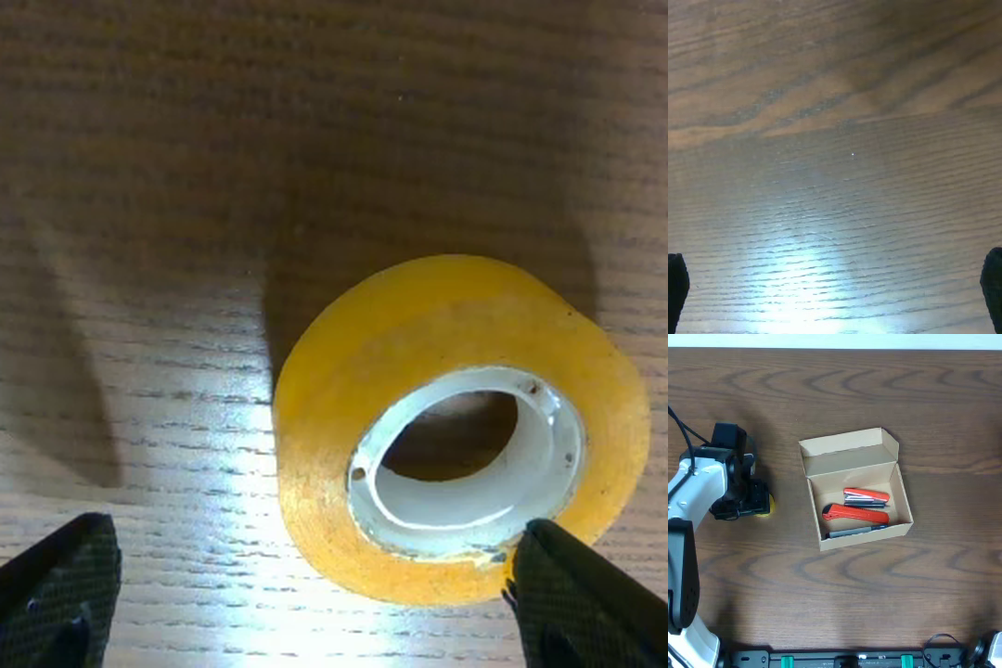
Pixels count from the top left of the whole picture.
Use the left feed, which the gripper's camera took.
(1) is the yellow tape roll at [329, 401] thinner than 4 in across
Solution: Yep.
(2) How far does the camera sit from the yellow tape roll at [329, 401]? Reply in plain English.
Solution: From where the picture was taken, the yellow tape roll at [329, 401] is about 8.3 cm away.
